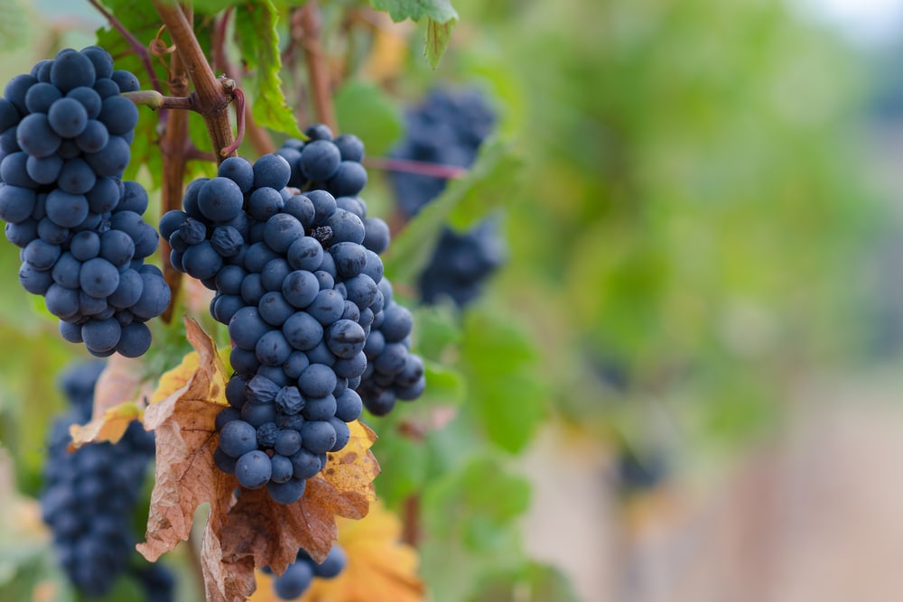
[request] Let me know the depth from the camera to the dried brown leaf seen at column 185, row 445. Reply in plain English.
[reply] The camera is separated from the dried brown leaf seen at column 185, row 445 by 45 centimetres.
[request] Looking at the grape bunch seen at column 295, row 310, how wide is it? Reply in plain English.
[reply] The grape bunch seen at column 295, row 310 measures 7 centimetres across.
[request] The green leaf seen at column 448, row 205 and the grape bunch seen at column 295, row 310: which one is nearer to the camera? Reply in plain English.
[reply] Of the two, the green leaf seen at column 448, row 205 and the grape bunch seen at column 295, row 310, the one nearest the camera is the grape bunch.
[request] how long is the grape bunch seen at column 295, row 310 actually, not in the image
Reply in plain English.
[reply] The estimate for the length of the grape bunch seen at column 295, row 310 is 12 centimetres.
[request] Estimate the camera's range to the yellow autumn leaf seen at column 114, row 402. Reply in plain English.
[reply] The camera sees the yellow autumn leaf seen at column 114, row 402 at a depth of 54 centimetres.
